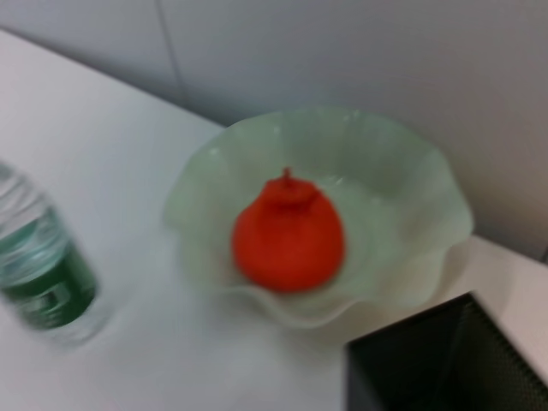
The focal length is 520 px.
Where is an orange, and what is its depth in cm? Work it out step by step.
Location: (287, 235)
Endpoints: (250, 205), (332, 276)
Span in the image = √((332 − 250)² + (276 − 205)²) = 108 px
Actual span ≈ 7.9 cm
Distance = focal length × actual span ÷ span in the image = 520 × 7.9 ÷ 108 = 38.0 cm
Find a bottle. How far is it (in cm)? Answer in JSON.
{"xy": [41, 264], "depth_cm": 31.7}
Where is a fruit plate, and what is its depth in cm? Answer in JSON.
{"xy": [402, 163], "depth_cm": 42.2}
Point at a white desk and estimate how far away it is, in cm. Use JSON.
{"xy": [77, 119], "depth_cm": 56.6}
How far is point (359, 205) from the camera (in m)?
0.44
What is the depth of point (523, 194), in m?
0.41
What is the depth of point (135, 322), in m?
0.39
